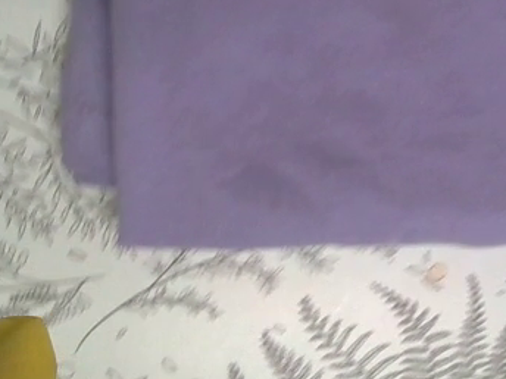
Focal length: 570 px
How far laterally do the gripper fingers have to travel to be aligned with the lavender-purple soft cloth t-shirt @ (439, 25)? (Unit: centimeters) right 4.0
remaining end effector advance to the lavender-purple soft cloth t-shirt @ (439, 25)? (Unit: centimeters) 13.8
